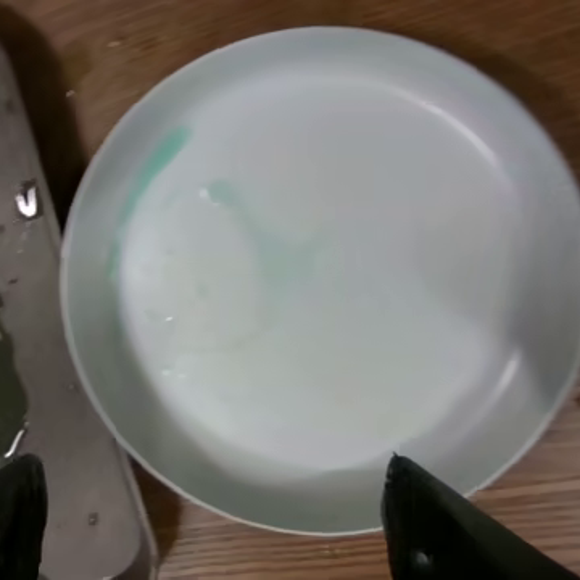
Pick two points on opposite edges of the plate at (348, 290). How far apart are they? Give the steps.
Real size: about 19.1 cm
Edge pixels: (82, 375), (574, 180)
Apparent size = sqrt((574 - 82)^2 + (375 - 180)^2) = 529 px
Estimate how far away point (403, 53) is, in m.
0.174
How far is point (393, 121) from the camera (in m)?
0.192
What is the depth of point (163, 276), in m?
0.223
